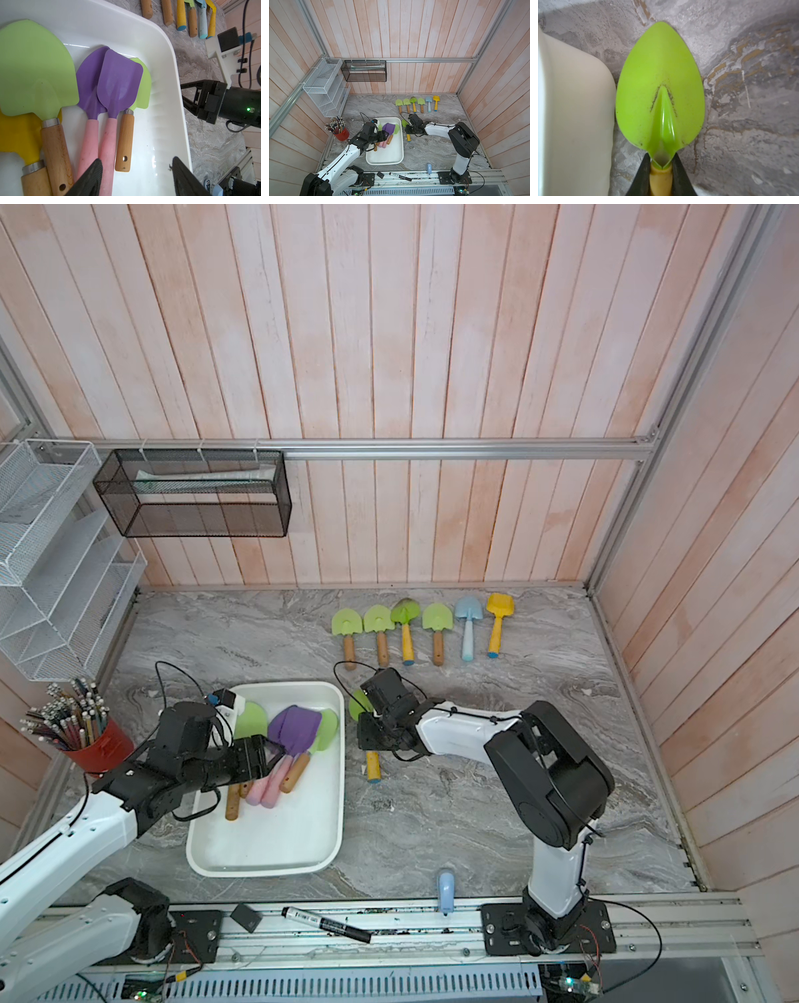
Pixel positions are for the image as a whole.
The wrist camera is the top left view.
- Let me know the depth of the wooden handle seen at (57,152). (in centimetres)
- 12.7 cm
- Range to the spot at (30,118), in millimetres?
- 129 mm
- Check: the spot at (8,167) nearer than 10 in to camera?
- yes
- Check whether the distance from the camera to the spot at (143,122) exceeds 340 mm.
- no
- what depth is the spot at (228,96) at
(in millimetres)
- 171 mm
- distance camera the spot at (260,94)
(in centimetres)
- 15.8 cm
